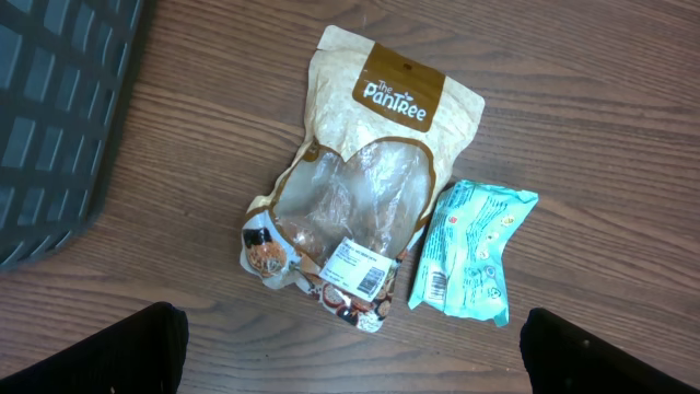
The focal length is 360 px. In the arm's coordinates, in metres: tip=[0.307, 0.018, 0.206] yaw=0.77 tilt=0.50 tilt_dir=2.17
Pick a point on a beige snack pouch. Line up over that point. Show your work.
Beige snack pouch: pixel (331, 231)
Where the gripper would land: (327, 249)
Gap right in the image ≈ 0.003 m
Gap up in the image ≈ 0.015 m
Image right, in the arm's axes = (cos(yaw), sin(yaw)) = (cos(0.77), sin(0.77)) = (0.718, 0.696)
Image up, in the arm's axes = (-sin(yaw), cos(yaw)) = (-0.696, 0.718)
Move = gap right * image right + gap up * image up = 0.003 * (0.718, 0.696) + 0.015 * (-0.696, 0.718) = (-0.008, 0.013) m
Goal = tip + move = (0.307, 0.018) + (-0.008, 0.013) = (0.299, 0.031) m
Length of the move = sqrt((-0.008)^2 + 0.013^2) = 0.015 m
Already lined up (within 0.02 m)? 0.015 < 0.02, so yes
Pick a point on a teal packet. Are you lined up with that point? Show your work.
Teal packet: pixel (482, 211)
Where the gripper would land: (327, 249)
Gap right in the image ≈ 0.124 m
Gap up in the image ≈ 0.032 m
Image right, in the arm's axes = (cos(yaw), sin(yaw)) = (cos(0.77), sin(0.77)) = (0.718, 0.696)
Image up, in the arm's axes = (-sin(yaw), cos(yaw)) = (-0.696, 0.718)
Move = gap right * image right + gap up * image up = 0.124 * (0.718, 0.696) + 0.032 * (-0.696, 0.718) = (0.067, 0.109) m
Goal = tip + move = (0.307, 0.018) + (0.067, 0.109) = (0.374, 0.127) m
Length of the move = sqrt(0.067^2 + 0.109^2) = 0.128 m
Lined up (within 0.02 m)? 0.128 >= 0.02, so no
